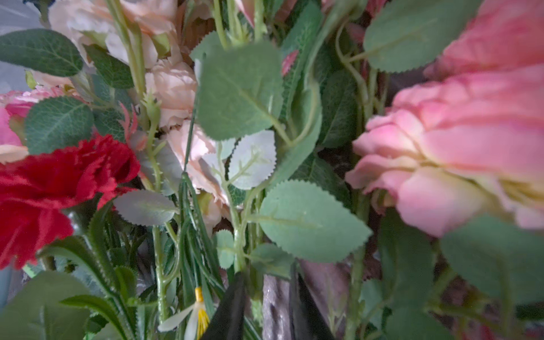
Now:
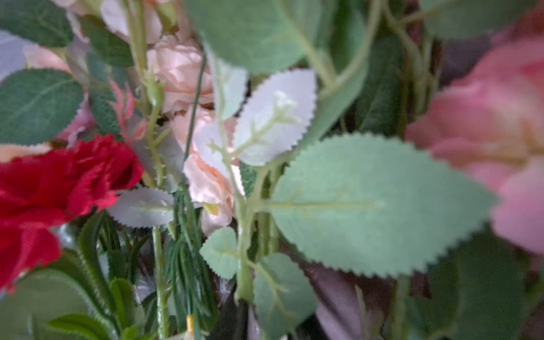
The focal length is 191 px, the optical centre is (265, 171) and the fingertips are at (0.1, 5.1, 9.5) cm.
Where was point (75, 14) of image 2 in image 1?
[82, 45]
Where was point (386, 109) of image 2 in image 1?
[344, 126]
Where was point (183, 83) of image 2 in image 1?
[177, 101]
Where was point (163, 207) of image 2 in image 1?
[161, 209]
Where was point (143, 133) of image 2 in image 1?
[144, 145]
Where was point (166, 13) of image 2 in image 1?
[161, 41]
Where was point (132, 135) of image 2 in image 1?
[135, 146]
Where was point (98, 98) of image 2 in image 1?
[101, 114]
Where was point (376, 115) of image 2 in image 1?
[336, 131]
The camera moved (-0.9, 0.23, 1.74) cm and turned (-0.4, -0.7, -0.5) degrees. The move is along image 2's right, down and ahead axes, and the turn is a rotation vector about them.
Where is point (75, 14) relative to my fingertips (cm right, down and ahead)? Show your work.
In image 1: (82, 45)
Lens distortion: small
Without the rotation = (82, 45) rotated by (0.4, 0.7, 0.5) degrees = (87, 43)
Disparity in y = 43 − 14 = 29 px
Pixels from centre = 43 − 171 = -128 px
Depth = (focal length × move down − pixels from centre × move ahead) / disparity = (191 × 0.23 − (-128) × 1.74) / 29 = (43.93 − (-222.72)) / 29 = 266.65 / 29 = 9.2 cm
Right of the camera ≈ -9.2 cm
Down from the camera ≈ -7.1 cm
Offset = (right, down, depth) − fingertips = (-9.2, -7.1, 9.2) − (0.1, 5.1, 9.5) = (-9.3, -12.2, -0.3) cm
Between the fingers? no
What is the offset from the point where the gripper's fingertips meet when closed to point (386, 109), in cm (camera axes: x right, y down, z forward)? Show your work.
In image 1: (344, 126)
Lens distortion: small
Without the rotation = (344, 126) rotated by (0.4, 0.7, 0.5) degrees = (347, 125)
Disparity in x = 347 − 386 = -39 px
Pixels from centre = 347 − 265 = 82 px
Depth = (focal length × move right − pixels from centre × move ahead) / disparity = (191 × (-0.9) − 82 × 1.74) / (-39) = (-171.9 − 142.68) / (-39) = -314.58 / (-39) = 8.1 cm
Right of the camera = (x − centre x) × depth / focal length = (386 − 265) × 8.1 / 191 = 5.1 cm
Down from the camera = (y − centre y) × depth / focal length = (109 − 171) × 8.1 / 191 = -2.6 cm
Offset = (right, down, depth) − fingertips = (5.1, -2.6, 8.1) − (0.1, 5.1, 9.5) = (5.0, -7.7, -1.4) cm
Between the fingers? no
